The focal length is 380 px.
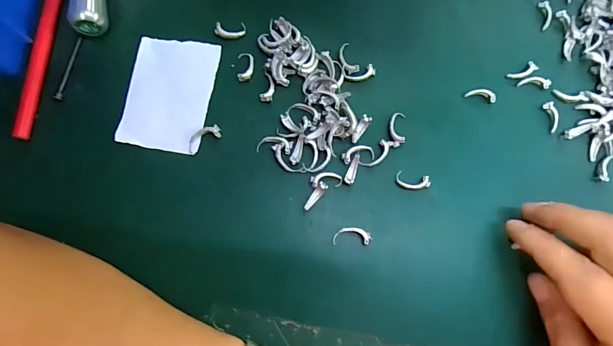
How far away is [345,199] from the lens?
23.8 cm

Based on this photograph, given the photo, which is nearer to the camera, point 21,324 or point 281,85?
point 21,324

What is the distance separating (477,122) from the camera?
25.0 centimetres

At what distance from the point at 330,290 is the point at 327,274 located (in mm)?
10

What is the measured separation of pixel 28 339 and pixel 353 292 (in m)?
0.16

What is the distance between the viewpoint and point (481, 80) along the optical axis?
10.06 inches

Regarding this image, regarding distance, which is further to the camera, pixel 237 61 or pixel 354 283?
pixel 237 61

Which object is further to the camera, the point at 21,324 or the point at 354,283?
the point at 354,283

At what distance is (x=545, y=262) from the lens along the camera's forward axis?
0.20 metres

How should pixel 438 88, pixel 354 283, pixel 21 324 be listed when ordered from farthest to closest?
pixel 438 88
pixel 354 283
pixel 21 324

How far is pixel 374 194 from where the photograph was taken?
0.24 metres

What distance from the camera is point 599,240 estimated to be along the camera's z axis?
0.606 ft

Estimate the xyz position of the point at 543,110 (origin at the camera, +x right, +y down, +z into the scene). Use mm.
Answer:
(158, -42, 252)

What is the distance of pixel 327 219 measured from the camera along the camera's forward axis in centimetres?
23.6

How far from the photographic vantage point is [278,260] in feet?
0.76

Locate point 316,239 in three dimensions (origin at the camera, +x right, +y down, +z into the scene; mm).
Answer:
(6, 41, 234)

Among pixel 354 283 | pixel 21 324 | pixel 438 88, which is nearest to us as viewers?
pixel 21 324

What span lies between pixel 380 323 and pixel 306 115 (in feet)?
0.45

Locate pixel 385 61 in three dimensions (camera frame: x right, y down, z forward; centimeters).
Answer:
(5.4, -7.6, 25.8)

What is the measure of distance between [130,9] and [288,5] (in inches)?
4.31

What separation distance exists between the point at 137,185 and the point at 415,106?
19.0 centimetres

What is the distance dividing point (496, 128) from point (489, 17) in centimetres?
8.1

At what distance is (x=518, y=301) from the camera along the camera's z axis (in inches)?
9.03
